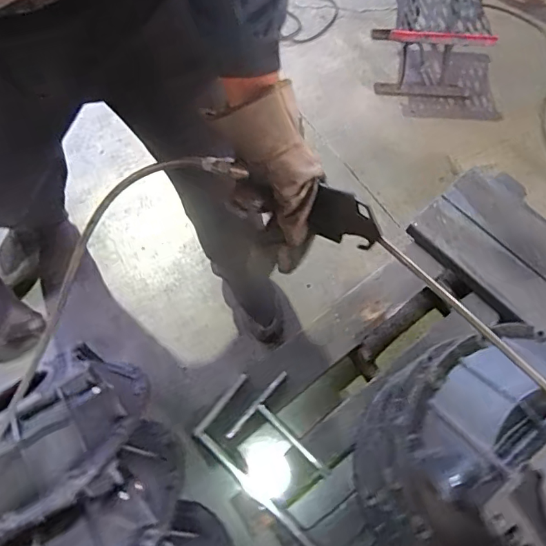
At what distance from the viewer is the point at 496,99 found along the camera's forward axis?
1394 millimetres

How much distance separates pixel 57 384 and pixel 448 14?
134.4cm

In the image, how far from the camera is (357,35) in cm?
149.4

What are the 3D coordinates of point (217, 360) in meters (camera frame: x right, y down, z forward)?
(-0.127, 0.186, 1.131)

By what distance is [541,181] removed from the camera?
4.171ft

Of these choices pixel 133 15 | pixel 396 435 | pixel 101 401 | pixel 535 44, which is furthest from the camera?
pixel 535 44

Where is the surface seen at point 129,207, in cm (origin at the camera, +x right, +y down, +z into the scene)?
(-38.6, -19.0, 126.0)

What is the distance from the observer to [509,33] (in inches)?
58.38

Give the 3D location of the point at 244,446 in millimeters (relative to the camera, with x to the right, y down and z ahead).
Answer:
(-58, 355, 1076)

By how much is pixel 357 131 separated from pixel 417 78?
261mm

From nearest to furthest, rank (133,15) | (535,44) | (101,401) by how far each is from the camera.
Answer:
(133,15)
(101,401)
(535,44)

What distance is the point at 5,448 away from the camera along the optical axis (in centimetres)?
80.4

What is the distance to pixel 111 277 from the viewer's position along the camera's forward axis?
122.3 cm

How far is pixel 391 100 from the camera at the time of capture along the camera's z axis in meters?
1.426

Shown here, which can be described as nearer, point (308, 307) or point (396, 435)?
point (396, 435)

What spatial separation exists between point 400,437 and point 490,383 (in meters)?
0.162

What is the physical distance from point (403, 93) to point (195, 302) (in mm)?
903

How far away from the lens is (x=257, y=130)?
1.526 feet

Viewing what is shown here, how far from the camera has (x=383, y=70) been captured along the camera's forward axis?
4.784ft

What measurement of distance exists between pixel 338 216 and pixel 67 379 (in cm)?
62.9

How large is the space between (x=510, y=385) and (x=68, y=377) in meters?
0.719

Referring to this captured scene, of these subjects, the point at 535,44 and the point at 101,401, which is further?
the point at 535,44

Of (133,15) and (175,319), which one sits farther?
(175,319)
